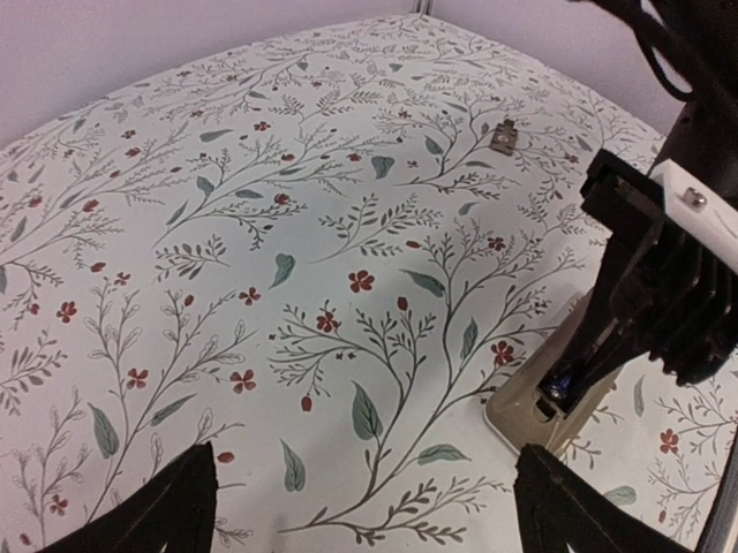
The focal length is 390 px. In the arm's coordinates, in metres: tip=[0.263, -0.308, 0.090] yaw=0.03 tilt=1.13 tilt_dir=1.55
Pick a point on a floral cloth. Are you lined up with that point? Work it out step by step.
Floral cloth: pixel (275, 254)
Going straight down, the gripper lands at: (350, 501)
Offset right in the picture: about -0.052 m
Offset up in the picture: about 0.148 m
Picture right, in the arm's axes = (cos(yaw), sin(yaw)) = (cos(0.03), sin(0.03)) = (1.000, 0.030)
Picture up, in the arm's axes = (-sin(yaw), cos(yaw)) = (-0.030, 1.000)
Move = offset right * picture right + offset up * picture up = -0.052 * (1.000, 0.030) + 0.148 * (-0.030, 1.000) = (-0.056, 0.146) m
Target = tip + move = (0.263, -0.308) + (-0.056, 0.146) = (0.207, -0.162) m
Length of the move = sqrt((-0.056)^2 + 0.146^2) = 0.156 m
Lined up (within 0.02 m)? 0.156 >= 0.02, so no
